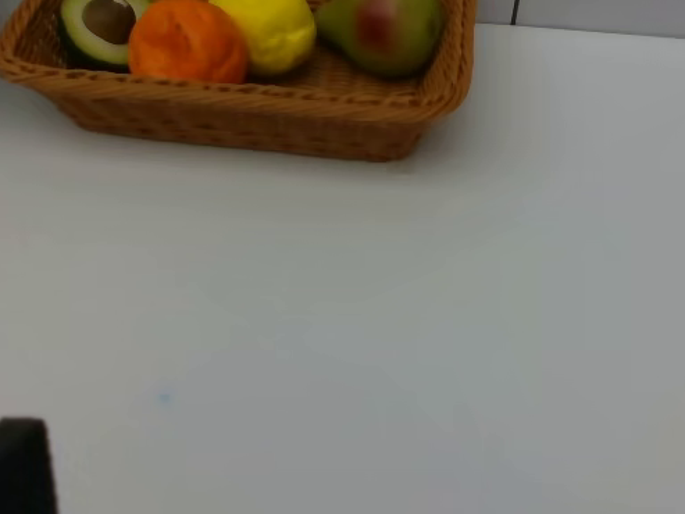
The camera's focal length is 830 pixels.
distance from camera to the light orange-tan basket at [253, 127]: 509 millimetres
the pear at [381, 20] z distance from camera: 542 millimetres
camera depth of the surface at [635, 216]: 498 millimetres
